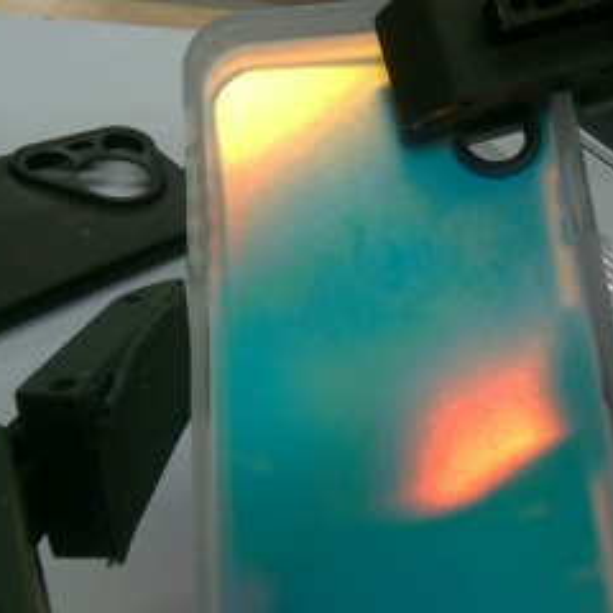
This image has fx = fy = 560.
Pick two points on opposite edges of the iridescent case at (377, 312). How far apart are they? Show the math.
Physical size ~ 6.5 cm
Opposite edges: (193, 318), (607, 305)
Size in pixels = sqrt((607 - 193)**2 + (318 - 305)**2) = 414 px
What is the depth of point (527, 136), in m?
0.093
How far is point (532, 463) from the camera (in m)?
0.079
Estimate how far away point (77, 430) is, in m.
0.066
